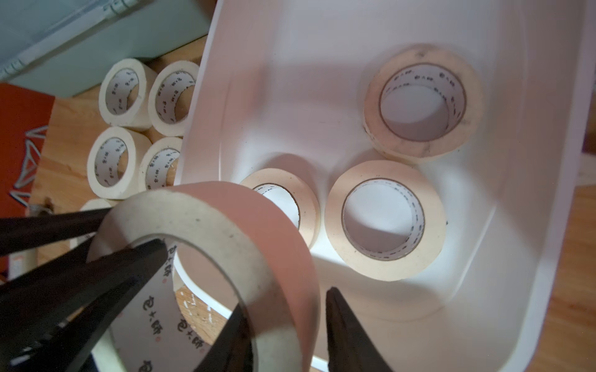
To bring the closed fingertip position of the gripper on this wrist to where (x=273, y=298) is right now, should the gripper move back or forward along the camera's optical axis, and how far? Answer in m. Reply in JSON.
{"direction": "back", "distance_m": 0.023}

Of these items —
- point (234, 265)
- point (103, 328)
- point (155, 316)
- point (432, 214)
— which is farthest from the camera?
point (432, 214)

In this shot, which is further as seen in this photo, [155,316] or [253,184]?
[253,184]

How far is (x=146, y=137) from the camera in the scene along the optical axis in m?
0.371

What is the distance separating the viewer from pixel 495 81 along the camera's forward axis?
9.04 inches

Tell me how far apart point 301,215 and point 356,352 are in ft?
0.595

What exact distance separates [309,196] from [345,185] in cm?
4.2

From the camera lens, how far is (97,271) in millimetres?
91

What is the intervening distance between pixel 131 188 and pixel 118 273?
0.308 m

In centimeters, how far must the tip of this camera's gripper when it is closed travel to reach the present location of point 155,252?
7.5

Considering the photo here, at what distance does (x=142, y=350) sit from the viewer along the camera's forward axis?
117 mm

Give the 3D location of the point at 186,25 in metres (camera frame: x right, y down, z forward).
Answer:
(-0.174, -0.240, 0.341)

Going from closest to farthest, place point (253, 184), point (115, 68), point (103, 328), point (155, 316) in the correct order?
point (103, 328)
point (155, 316)
point (253, 184)
point (115, 68)

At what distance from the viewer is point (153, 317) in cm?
12.3

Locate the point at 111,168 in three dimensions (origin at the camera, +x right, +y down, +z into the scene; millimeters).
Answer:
(-331, -23, 382)

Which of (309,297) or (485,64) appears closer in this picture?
(309,297)

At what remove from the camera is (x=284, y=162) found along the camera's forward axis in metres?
0.296

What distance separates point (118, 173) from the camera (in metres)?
0.388

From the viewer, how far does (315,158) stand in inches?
11.18

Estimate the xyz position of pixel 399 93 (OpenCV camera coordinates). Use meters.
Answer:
(0.135, -0.104, 0.263)

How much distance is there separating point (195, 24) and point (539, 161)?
460 mm

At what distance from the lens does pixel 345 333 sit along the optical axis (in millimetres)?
68

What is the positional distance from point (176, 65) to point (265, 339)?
0.399 m

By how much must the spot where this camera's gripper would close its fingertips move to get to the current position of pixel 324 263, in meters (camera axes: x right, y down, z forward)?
(0.041, 0.046, 0.168)

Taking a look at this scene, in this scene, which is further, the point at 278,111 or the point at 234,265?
the point at 278,111

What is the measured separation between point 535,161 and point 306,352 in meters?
0.237

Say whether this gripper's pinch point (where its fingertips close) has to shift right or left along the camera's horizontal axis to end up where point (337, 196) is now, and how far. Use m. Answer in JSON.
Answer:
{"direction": "right", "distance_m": 0.050}
